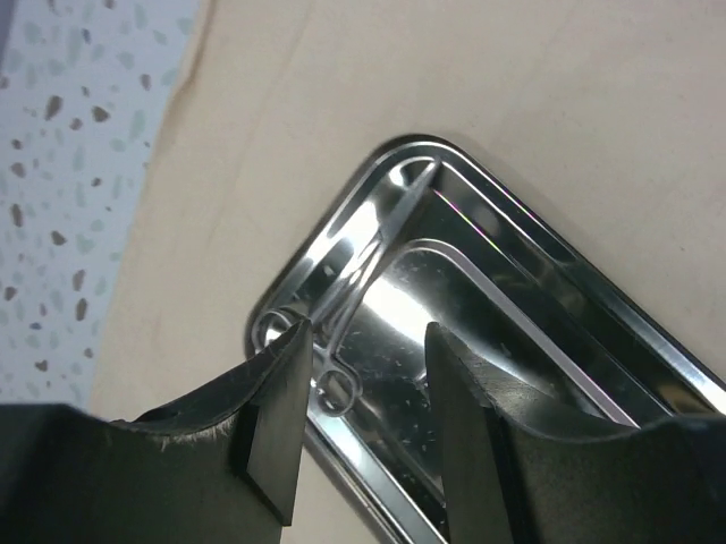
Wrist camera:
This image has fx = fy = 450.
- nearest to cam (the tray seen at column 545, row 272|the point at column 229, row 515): point at column 229, row 515
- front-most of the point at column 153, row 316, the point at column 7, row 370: point at column 153, row 316
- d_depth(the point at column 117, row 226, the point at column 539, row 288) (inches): 5
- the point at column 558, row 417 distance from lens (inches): 3
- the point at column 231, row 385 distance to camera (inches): 4
